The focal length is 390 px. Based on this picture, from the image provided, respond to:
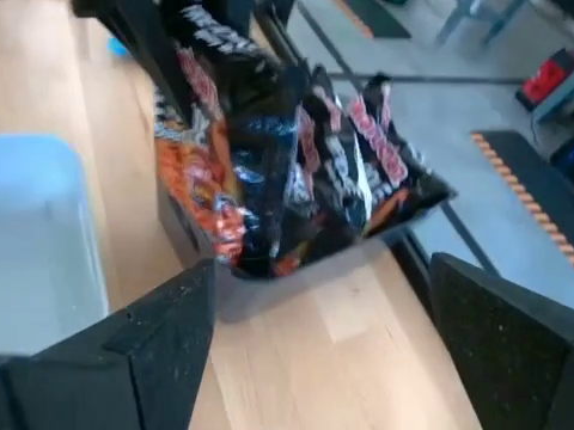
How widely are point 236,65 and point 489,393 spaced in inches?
5.04

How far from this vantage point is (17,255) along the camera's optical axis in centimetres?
25.3

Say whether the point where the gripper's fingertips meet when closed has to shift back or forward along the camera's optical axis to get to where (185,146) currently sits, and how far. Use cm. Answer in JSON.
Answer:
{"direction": "forward", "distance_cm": 7.7}

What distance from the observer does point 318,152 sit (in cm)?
26.2

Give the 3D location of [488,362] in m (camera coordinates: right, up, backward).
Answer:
(0.040, -0.030, -0.078)

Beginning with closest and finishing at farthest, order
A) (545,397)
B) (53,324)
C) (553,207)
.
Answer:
(545,397)
(53,324)
(553,207)

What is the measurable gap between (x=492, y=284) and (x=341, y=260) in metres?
0.264

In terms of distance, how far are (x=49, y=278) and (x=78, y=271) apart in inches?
0.70

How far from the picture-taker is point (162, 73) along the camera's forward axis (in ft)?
0.573

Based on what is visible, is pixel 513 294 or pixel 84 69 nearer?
pixel 513 294

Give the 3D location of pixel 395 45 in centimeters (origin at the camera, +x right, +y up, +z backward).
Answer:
(68.4, 107.1, -246.9)

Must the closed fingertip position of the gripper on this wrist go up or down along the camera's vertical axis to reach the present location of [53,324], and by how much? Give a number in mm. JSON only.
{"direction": "down", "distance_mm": 50}

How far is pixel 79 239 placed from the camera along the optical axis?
0.882ft

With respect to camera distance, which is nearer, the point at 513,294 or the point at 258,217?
the point at 513,294

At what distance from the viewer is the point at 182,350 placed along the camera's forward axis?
0.262 feet

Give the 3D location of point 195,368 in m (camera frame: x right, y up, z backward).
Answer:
(-0.021, -0.035, -0.088)

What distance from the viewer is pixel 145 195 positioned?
0.318m

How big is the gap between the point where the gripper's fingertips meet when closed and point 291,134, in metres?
0.068

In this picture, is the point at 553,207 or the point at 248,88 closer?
the point at 248,88

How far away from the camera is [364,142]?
0.957ft

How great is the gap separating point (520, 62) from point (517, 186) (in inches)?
63.38

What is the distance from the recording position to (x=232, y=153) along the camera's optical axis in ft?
0.522

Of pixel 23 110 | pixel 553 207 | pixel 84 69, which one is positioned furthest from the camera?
pixel 553 207

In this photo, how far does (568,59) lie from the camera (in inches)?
102.28

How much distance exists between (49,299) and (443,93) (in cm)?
248.8

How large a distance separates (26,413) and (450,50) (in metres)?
3.165

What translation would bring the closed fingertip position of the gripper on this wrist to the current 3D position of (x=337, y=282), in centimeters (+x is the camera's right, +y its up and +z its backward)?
(3.5, -3.9, -22.2)
